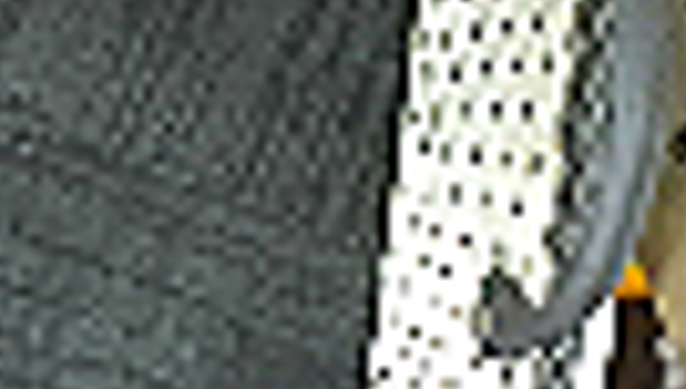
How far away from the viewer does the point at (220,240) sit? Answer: 41.1 cm
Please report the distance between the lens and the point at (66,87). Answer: 39.3 cm
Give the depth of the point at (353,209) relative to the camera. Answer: 42.4 cm
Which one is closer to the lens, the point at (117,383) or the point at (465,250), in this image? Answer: the point at (465,250)
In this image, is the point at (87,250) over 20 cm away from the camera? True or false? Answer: true
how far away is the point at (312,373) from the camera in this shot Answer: 42.4 cm
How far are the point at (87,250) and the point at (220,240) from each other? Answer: 5.6 cm
